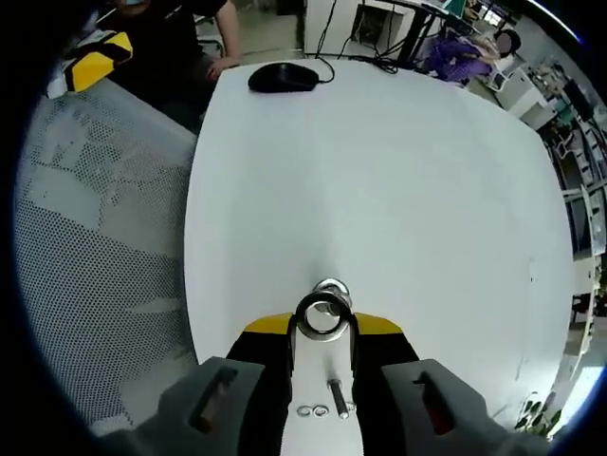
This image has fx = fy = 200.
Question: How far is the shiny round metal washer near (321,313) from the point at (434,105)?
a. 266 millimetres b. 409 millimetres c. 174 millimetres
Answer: b. 409 millimetres

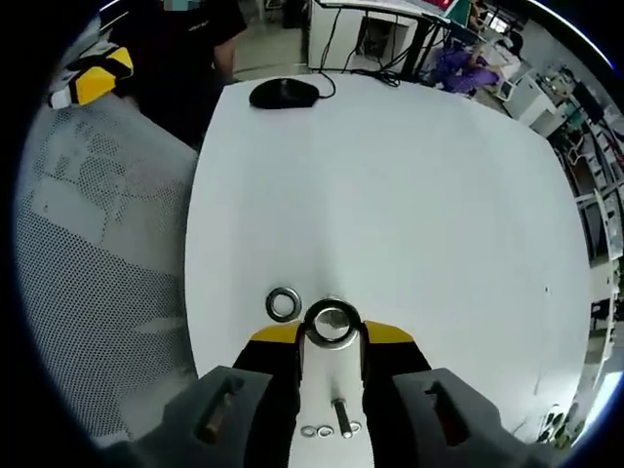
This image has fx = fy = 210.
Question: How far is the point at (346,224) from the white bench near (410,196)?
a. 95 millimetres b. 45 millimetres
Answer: a. 95 millimetres

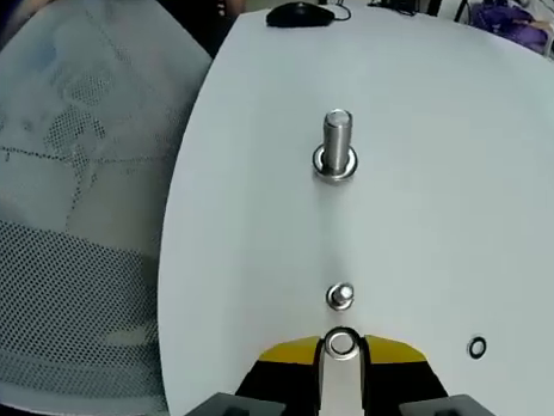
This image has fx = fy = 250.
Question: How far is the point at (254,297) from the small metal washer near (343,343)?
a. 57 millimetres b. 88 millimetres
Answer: b. 88 millimetres

